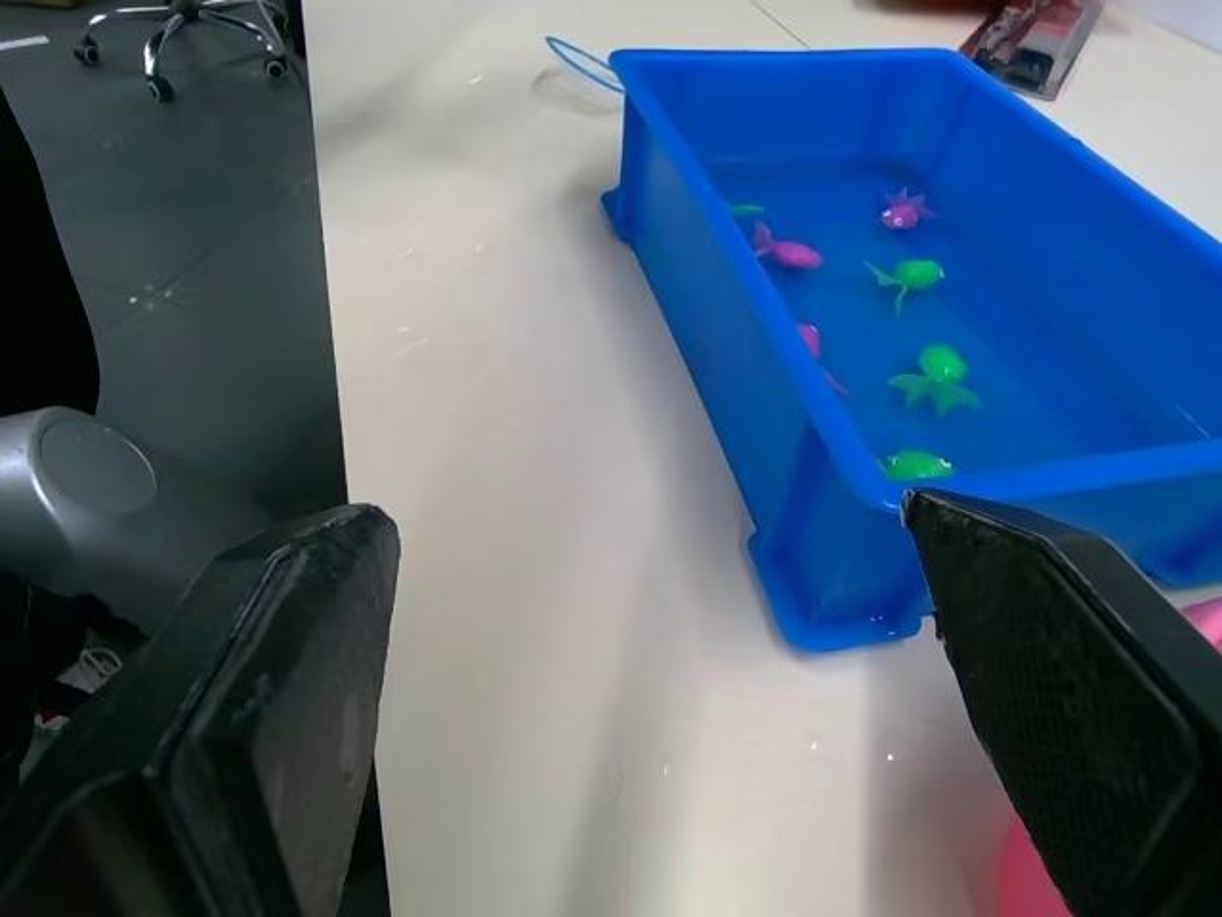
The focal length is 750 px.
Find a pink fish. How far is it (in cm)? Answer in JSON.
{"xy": [795, 256], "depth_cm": 34.6}
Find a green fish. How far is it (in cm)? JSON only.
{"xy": [913, 276], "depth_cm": 34.4}
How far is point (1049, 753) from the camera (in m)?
0.069
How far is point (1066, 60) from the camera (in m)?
0.566
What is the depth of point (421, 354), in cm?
31.9
